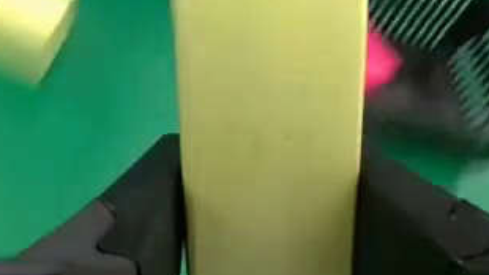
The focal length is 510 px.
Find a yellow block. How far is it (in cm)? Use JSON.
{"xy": [270, 128], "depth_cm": 8.1}
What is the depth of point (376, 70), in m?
0.253
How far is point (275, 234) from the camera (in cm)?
8.5
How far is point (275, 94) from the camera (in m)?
0.080
